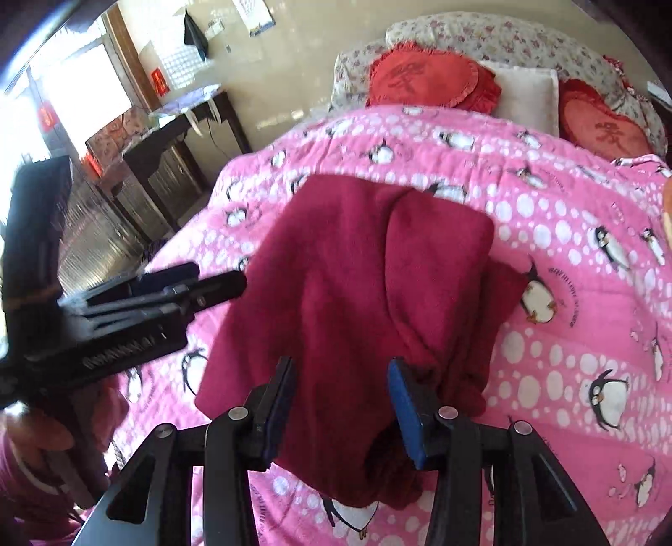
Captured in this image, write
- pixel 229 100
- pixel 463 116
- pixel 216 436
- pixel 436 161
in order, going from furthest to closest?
1. pixel 229 100
2. pixel 463 116
3. pixel 436 161
4. pixel 216 436

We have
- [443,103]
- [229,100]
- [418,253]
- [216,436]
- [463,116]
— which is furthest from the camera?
[229,100]

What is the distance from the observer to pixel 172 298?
0.355 ft

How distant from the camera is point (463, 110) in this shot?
0.455 meters

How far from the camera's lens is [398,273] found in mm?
162

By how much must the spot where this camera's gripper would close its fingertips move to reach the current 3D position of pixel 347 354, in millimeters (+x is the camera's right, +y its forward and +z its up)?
(4, 12, 5)

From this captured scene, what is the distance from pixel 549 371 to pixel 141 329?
9.65 inches

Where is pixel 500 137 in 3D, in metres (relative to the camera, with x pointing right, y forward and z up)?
(0.229, 0.258, 0.226)

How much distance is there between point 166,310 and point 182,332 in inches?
0.47

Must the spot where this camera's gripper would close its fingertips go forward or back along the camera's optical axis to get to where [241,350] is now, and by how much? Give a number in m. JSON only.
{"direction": "forward", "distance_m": 0.034}

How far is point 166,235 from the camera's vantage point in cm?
174.3

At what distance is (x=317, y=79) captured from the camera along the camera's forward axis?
1013mm

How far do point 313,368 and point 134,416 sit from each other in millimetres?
262

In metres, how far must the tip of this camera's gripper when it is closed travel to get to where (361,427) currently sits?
0.032

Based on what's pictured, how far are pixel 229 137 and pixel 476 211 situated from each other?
6.301 ft

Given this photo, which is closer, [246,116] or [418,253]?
[418,253]

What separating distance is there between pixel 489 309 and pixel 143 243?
2.341 meters

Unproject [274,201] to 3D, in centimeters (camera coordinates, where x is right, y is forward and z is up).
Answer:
(-9.2, 35.3, 14.2)

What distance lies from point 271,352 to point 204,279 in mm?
62

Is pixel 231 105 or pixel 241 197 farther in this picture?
pixel 231 105

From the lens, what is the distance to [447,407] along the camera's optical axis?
75 mm

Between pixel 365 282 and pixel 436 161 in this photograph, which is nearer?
pixel 365 282

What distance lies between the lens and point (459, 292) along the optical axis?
0.139 metres

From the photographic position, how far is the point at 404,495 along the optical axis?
108 millimetres

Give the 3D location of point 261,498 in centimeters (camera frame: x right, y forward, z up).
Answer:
(-6.0, 15.1, -15.6)

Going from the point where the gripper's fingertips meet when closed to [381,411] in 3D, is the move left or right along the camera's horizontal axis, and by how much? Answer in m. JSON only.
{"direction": "right", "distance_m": 0.020}

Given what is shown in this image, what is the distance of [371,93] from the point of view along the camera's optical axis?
0.619 m
